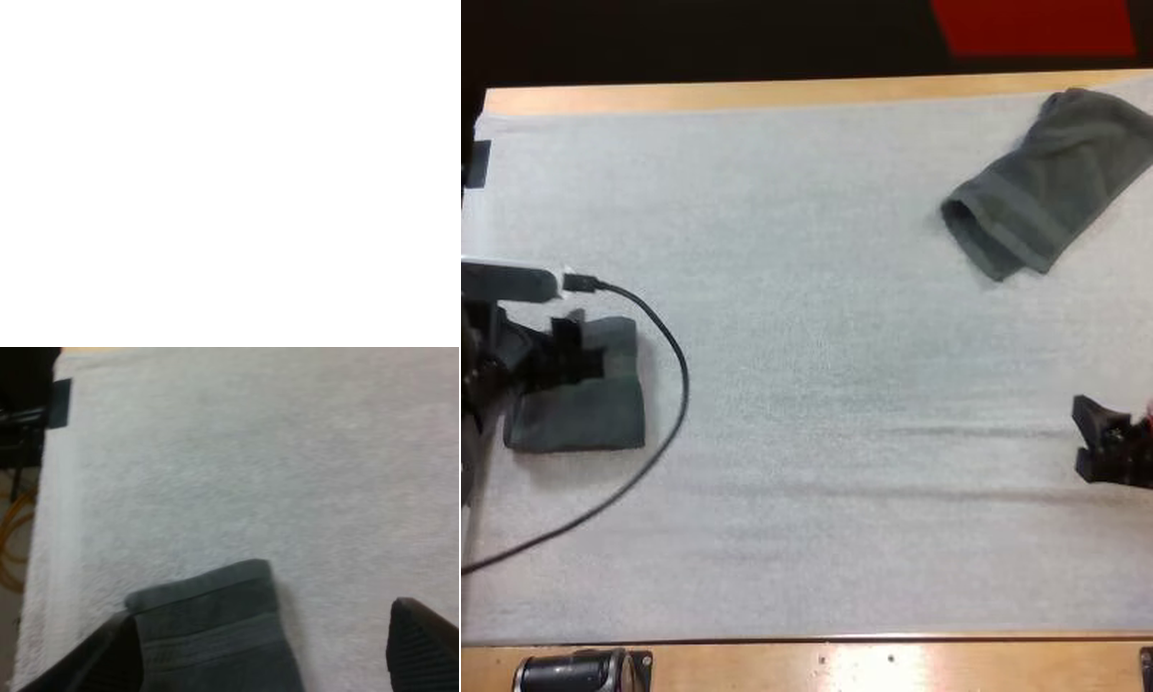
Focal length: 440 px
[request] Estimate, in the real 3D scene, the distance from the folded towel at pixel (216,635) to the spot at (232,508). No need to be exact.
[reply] Close to 5 inches.
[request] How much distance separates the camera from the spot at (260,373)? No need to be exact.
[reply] About 19 inches.
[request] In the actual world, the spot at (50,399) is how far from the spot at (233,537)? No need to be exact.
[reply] Somewhere around 11 inches.
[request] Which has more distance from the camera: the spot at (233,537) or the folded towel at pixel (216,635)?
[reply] the spot at (233,537)
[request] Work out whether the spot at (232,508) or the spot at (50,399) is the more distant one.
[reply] The spot at (50,399) is deeper.
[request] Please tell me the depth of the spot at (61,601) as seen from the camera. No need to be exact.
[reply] Roughly 16 inches.
